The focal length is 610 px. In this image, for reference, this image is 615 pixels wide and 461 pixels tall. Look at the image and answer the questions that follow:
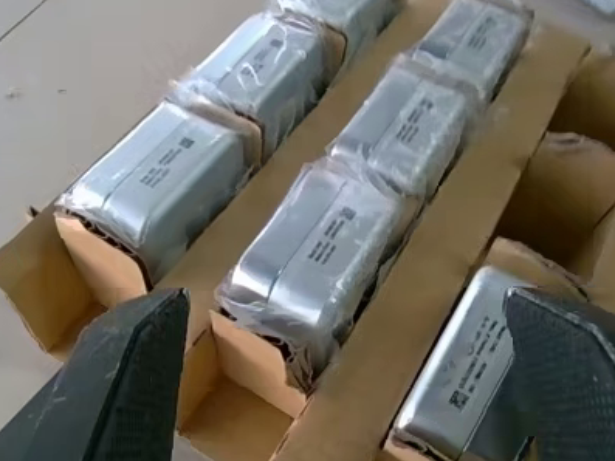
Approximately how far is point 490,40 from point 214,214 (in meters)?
0.101

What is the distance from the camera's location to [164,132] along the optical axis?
16.1 cm

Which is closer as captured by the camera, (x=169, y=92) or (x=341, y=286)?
(x=341, y=286)

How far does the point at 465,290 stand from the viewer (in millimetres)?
147

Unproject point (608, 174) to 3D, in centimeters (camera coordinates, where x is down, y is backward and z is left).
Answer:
(-1.6, -17.2, -8.4)

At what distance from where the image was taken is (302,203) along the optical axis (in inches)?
5.79

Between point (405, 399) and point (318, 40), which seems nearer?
point (405, 399)

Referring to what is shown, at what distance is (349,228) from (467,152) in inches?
2.12

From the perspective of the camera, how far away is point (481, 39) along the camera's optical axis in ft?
0.626

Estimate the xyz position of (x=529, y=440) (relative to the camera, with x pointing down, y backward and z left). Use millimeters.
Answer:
(41, -117, -43)

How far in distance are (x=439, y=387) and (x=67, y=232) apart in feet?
0.320

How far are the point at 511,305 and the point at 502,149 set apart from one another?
0.075 metres

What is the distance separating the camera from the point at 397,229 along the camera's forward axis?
0.147 meters

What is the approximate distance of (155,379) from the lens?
82 millimetres

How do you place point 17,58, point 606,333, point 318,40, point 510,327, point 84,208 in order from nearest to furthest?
point 606,333 → point 510,327 → point 84,208 → point 318,40 → point 17,58

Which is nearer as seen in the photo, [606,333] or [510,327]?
[606,333]

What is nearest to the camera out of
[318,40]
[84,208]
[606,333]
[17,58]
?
[606,333]

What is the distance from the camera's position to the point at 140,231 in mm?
143

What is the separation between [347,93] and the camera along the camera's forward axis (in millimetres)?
192

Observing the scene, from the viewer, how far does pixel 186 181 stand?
0.152m

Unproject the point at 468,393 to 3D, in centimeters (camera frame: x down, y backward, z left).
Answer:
(3.2, -12.0, -3.2)

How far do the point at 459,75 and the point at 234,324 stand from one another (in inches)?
3.92

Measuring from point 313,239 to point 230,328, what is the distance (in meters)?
0.028
